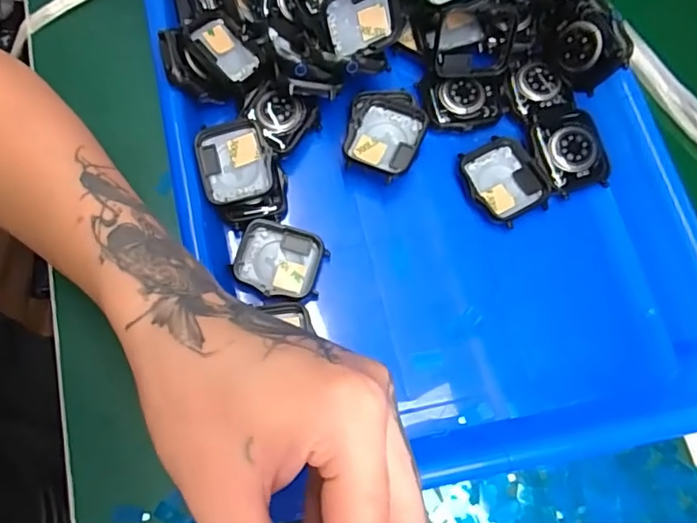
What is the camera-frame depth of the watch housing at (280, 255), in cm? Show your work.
Edge pixels: (238, 245), (317, 276)
True span across the line of sight ≈ 4.6 cm
Span in pixels = sqrt((317 - 238)^2 + (276 - 245)^2) = 85 px
Focal length ≈ 550 px
Distance from the camera = focal length * true span / span in pixels = 550 * 4.6 / 85 = 29.8 cm
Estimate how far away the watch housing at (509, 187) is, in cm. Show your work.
Edge pixels: (470, 151), (512, 226)
True span across the line of sight ≈ 4.7 cm
Span in pixels = sqrt((512 - 470)^2 + (226 - 151)^2) = 86 px
Distance from the camera = focal length * true span / span in pixels = 550 * 4.7 / 86 = 30.1 cm
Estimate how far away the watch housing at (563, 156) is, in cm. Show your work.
Edge pixels: (552, 106), (579, 188)
True span across the line of sight ≈ 4.7 cm
Span in pixels = sqrt((579 - 552)^2 + (188 - 106)^2) = 86 px
Distance from the camera = focal length * true span / span in pixels = 550 * 4.7 / 86 = 30.1 cm
